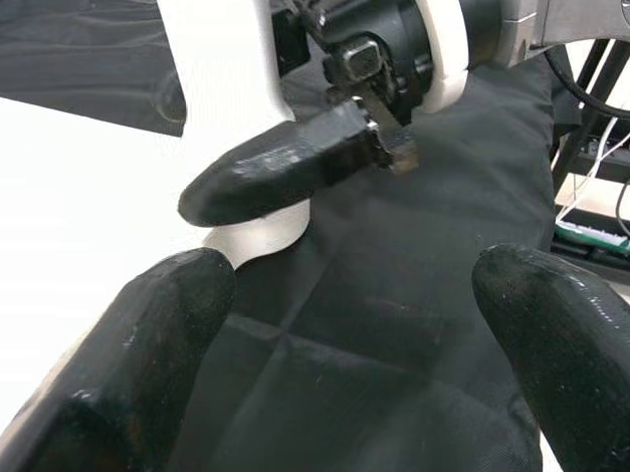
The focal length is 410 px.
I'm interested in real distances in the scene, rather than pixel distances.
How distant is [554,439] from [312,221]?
0.146m

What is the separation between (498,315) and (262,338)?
0.305 ft

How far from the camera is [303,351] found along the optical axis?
15.3cm

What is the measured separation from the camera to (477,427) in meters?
0.129

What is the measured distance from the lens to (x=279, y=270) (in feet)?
0.594

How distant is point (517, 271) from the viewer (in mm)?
83

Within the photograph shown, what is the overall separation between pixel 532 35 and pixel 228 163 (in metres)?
0.112

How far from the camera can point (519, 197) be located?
21.2cm

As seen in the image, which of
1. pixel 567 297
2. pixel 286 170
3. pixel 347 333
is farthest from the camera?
pixel 347 333

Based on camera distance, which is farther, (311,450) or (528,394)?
(311,450)

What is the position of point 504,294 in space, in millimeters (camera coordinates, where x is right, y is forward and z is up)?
(40, 86, -13)

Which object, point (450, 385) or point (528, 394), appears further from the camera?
point (450, 385)

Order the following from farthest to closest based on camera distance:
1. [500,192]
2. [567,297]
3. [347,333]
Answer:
[500,192]
[347,333]
[567,297]

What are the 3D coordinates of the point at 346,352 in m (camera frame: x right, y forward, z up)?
(0.012, 0.152, -0.044)

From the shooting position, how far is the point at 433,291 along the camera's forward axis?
0.171 metres

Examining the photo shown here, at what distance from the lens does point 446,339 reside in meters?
0.154

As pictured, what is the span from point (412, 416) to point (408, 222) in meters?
0.095

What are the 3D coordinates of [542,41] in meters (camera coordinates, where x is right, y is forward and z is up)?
(0.079, 0.140, 0.067)

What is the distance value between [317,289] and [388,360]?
0.139 feet

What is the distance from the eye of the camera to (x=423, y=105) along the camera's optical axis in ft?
0.477

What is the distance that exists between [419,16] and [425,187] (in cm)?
10.6

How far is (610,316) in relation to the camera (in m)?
0.062
